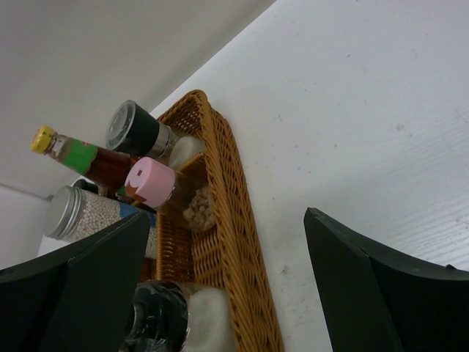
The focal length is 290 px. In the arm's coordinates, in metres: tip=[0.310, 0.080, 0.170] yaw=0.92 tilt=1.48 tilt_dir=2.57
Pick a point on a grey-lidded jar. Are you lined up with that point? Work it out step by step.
Grey-lidded jar: at (135, 133)
Going straight down, the gripper lands at: (345, 273)
Error right in the picture ≈ -0.147 m
Error up in the picture ≈ 0.151 m
Picture right, in the arm's axes = (cos(yaw), sin(yaw)) = (cos(0.92), sin(0.92)) = (0.606, 0.796)
Picture up, in the arm's axes = (-sin(yaw), cos(yaw)) = (-0.796, 0.606)
Move = error right · picture right + error up · picture up = -0.147 · (0.606, 0.796) + 0.151 · (-0.796, 0.606) = (-0.209, -0.026) m
Target = tip + move = (0.310, 0.080) + (-0.209, -0.026) = (0.101, 0.054) m
Distance to move = √((-0.209)² + (-0.026)²) = 0.211 m
Lined up (within 0.02 m)? 0.211 ≥ 0.02, so no
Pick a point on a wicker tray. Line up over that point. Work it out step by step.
Wicker tray: at (222, 257)
Going straight down, the gripper lands at: (345, 273)
Error right in the picture ≈ -0.083 m
Error up in the picture ≈ 0.017 m
Picture right, in the arm's axes = (cos(yaw), sin(yaw)) = (cos(0.92), sin(0.92)) = (0.606, 0.796)
Picture up, in the arm's axes = (-sin(yaw), cos(yaw)) = (-0.796, 0.606)
Move = error right · picture right + error up · picture up = -0.083 · (0.606, 0.796) + 0.017 · (-0.796, 0.606) = (-0.064, -0.056) m
Target = tip + move = (0.310, 0.080) + (-0.064, -0.056) = (0.246, 0.024) m
Distance to move = √((-0.064)² + (-0.056)²) = 0.085 m
Lined up before moving (within 0.02 m)? 0.085 ≥ 0.02, so no
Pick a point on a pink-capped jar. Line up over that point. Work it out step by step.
Pink-capped jar: at (179, 196)
Going straight down, the gripper lands at: (345, 273)
Error right in the picture ≈ -0.136 m
Error up in the picture ≈ 0.093 m
Picture right, in the arm's axes = (cos(yaw), sin(yaw)) = (cos(0.92), sin(0.92)) = (0.606, 0.796)
Picture up, in the arm's axes = (-sin(yaw), cos(yaw)) = (-0.796, 0.606)
Move = error right · picture right + error up · picture up = -0.136 · (0.606, 0.796) + 0.093 · (-0.796, 0.606) = (-0.156, -0.052) m
Target = tip + move = (0.310, 0.080) + (-0.156, -0.052) = (0.154, 0.028) m
Distance to move = √((-0.156)² + (-0.052)²) = 0.164 m
Lined up before moving (within 0.02 m)? 0.164 ≥ 0.02, so no
